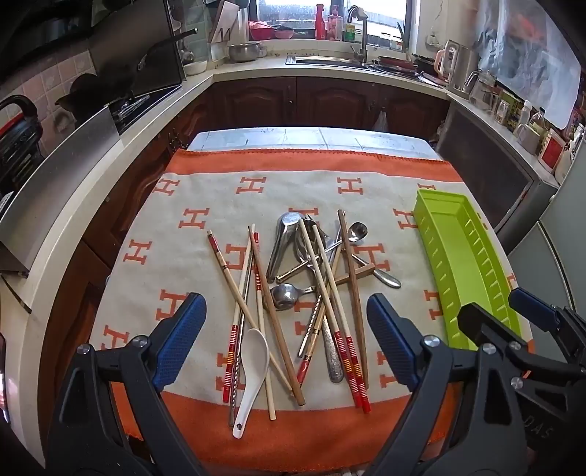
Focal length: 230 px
Could you estimate how far the point at [359, 127] is from the camera? -> 92.3 centimeters
Give the depth of the point at [155, 150] relative to the camera. -> 46.6 centimeters
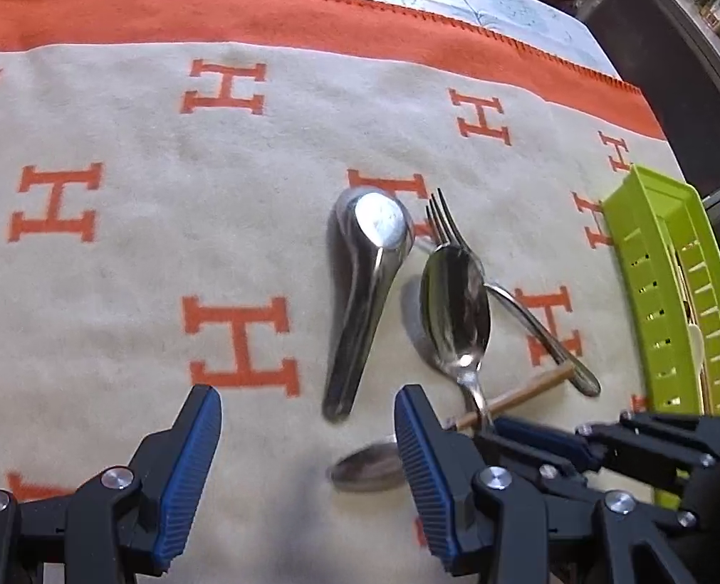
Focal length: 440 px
Could you estimate how far the point at [313, 502] is from the camera? -> 16.6 centimeters
Give the depth of the point at [234, 369] relative to the camera. -> 17.4 centimeters
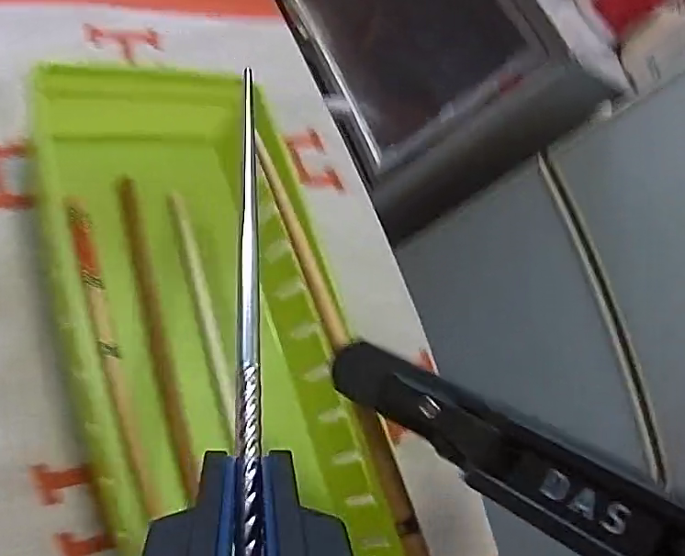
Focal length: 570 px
Could you estimate how far the point at [169, 2] is from the camera? -> 32.6 centimeters
Give the depth of the point at [62, 545] relative to the camera. -> 17.2 centimeters
